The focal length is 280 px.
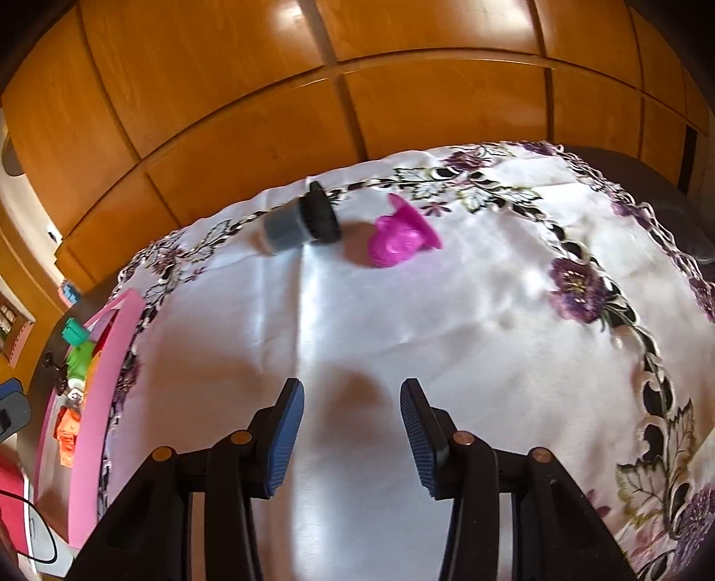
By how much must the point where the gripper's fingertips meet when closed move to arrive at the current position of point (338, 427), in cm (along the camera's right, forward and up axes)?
(-0.8, 0.3, -2.3)

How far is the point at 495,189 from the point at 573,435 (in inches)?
9.66

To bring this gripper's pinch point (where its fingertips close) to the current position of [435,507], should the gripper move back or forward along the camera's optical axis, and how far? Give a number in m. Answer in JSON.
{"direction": "back", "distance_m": 0.035}

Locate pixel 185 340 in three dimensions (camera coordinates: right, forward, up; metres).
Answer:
(-0.144, 0.206, -0.025)

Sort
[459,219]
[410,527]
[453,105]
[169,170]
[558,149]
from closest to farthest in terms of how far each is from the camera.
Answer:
[410,527], [459,219], [558,149], [453,105], [169,170]

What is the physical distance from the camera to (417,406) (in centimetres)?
9.4

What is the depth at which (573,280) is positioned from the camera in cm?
14.7

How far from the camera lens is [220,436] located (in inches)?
5.51

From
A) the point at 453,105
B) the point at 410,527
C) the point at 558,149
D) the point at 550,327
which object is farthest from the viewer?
the point at 453,105

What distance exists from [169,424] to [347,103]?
0.460 metres

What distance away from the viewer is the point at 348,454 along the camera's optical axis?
12.1cm

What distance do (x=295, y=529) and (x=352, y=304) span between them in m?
0.144

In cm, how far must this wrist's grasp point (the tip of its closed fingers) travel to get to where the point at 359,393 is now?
1.6

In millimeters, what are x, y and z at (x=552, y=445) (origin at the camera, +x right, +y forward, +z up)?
(96, 93, -64)

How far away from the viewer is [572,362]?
0.116 meters

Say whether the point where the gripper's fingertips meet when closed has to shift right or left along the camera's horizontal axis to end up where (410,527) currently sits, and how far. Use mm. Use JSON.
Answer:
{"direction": "right", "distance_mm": 24}

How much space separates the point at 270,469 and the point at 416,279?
0.156 meters

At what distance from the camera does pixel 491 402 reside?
120 mm

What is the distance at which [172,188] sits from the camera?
1.317ft

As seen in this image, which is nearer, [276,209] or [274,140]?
[276,209]

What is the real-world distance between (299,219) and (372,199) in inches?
3.95

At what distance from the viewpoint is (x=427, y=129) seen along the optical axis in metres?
0.370

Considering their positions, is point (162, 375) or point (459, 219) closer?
point (162, 375)

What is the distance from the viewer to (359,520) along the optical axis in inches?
3.86

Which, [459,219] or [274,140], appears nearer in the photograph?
[459,219]

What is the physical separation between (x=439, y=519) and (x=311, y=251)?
0.220 m

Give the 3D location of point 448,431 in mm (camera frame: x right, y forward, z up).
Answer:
(31, 79, -39)
